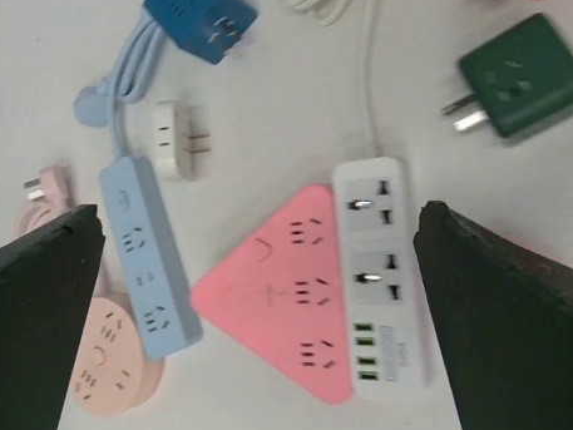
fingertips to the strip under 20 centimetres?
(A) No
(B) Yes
A
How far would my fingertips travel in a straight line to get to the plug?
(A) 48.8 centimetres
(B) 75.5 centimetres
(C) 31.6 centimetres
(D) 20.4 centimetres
C
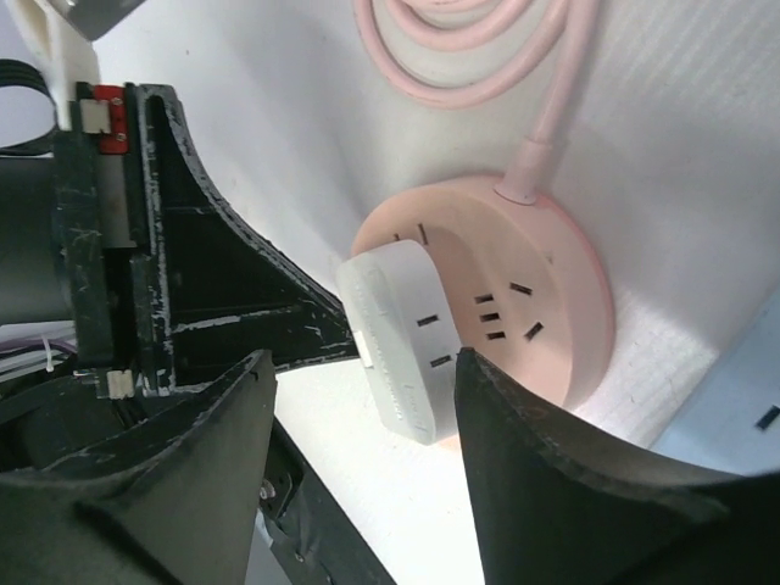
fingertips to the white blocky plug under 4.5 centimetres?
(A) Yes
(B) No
A
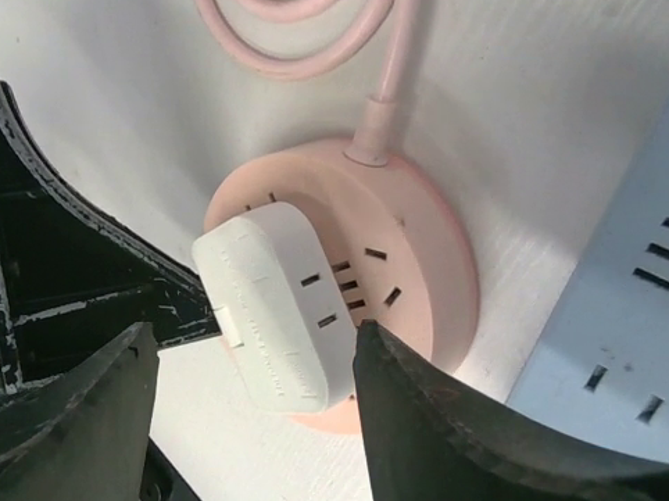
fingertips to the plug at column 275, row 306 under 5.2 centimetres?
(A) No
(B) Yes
B
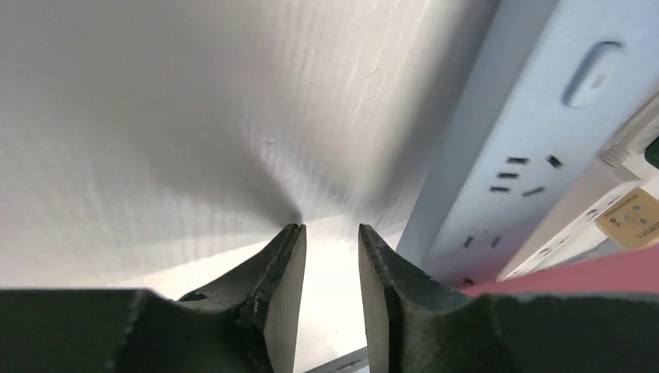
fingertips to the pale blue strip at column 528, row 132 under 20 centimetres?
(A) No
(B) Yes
B
